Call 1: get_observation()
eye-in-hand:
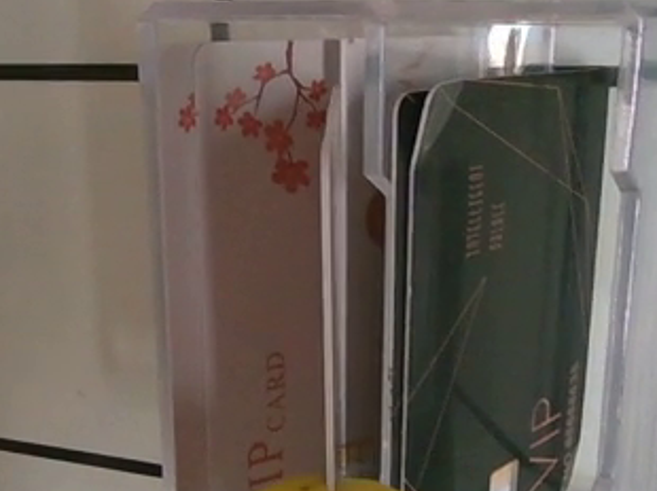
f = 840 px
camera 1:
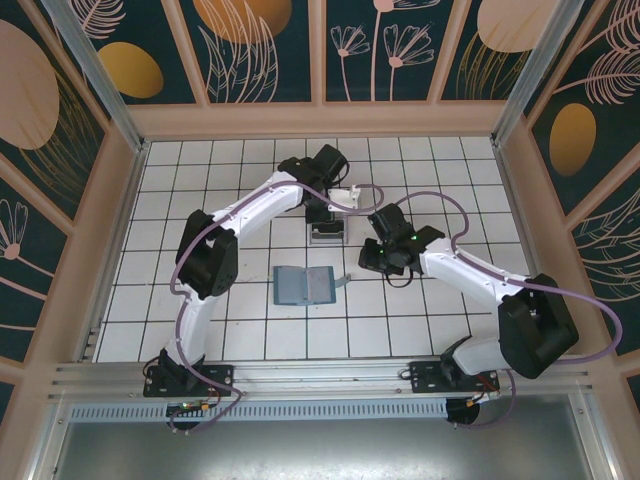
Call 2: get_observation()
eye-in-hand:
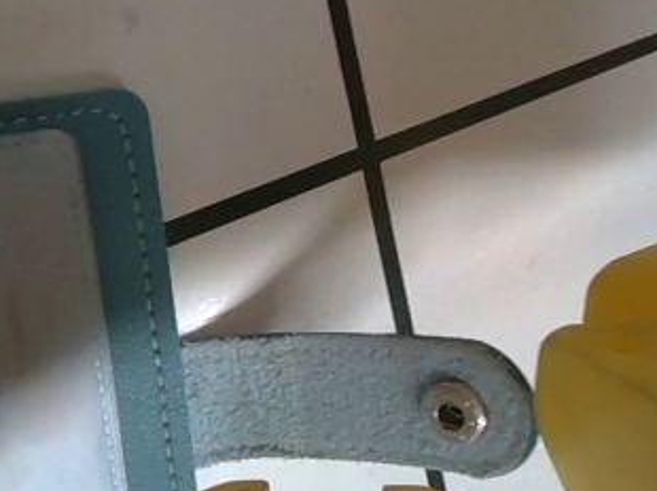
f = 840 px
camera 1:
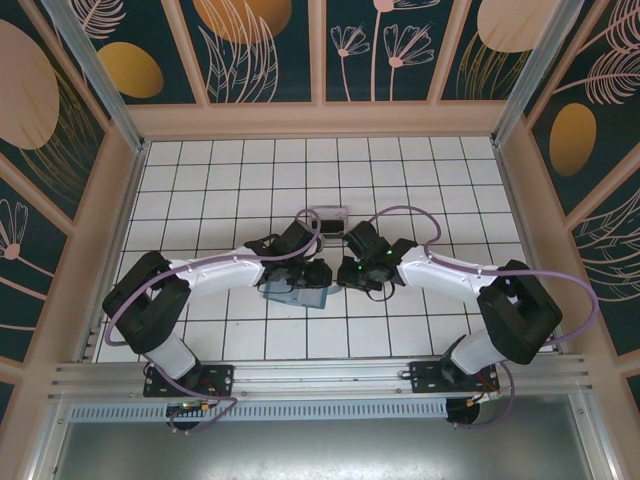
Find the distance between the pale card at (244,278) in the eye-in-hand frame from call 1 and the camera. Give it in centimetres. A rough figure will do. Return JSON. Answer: {"estimate_cm": 12}
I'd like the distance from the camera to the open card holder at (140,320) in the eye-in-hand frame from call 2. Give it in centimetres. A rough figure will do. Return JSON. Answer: {"estimate_cm": 12}
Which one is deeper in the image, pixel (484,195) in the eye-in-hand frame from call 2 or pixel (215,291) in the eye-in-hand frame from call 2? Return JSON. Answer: {"estimate": "pixel (484,195) in the eye-in-hand frame from call 2"}
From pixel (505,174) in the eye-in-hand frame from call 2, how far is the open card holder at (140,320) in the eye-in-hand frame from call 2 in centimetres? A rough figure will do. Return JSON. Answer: {"estimate_cm": 8}
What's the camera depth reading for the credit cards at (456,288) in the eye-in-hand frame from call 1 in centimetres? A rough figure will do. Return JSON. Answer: {"estimate_cm": 13}
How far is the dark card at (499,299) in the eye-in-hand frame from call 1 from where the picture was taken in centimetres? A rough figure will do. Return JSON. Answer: {"estimate_cm": 14}
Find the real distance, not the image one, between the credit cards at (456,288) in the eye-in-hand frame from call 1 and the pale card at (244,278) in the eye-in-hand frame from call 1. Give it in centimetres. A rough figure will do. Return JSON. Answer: {"estimate_cm": 3}
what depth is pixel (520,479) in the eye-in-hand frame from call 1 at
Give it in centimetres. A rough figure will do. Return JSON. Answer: {"estimate_cm": 16}
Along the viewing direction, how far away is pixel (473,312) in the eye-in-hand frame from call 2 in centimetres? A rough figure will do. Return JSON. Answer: {"estimate_cm": 17}
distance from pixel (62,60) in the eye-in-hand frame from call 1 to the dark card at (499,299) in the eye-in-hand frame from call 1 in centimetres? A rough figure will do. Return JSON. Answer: {"estimate_cm": 12}
